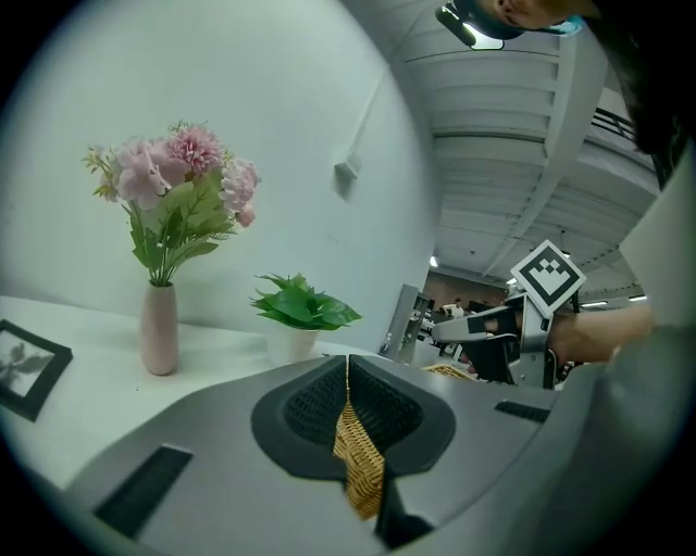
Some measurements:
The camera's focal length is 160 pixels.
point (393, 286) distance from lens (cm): 118.9
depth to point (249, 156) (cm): 30.2
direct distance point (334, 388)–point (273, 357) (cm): 27.8
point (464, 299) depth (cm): 459.7
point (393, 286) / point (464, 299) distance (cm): 488.9
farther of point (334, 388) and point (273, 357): point (273, 357)
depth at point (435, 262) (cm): 481.0
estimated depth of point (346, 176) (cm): 55.7
